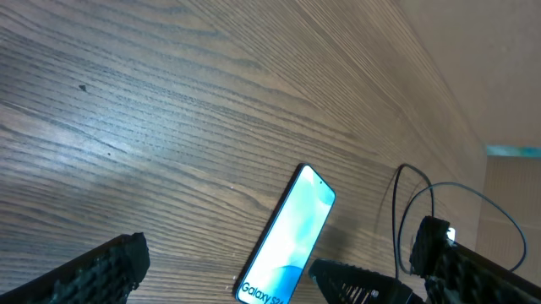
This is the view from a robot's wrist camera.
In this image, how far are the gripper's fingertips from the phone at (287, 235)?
About 21.0 cm.

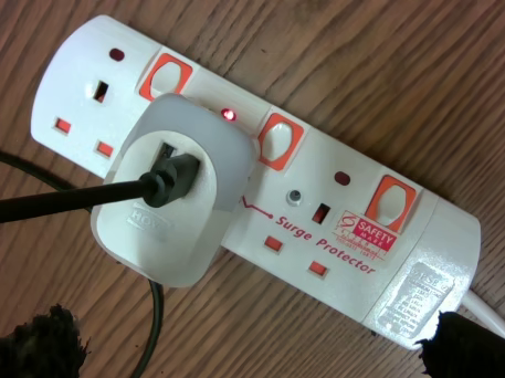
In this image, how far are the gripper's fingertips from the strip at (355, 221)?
About 7.3 cm.

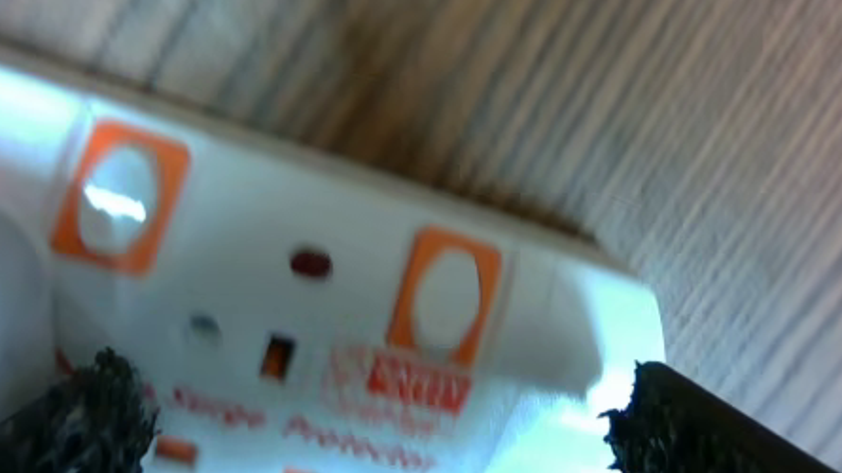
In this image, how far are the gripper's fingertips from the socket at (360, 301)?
About 1.5 cm.

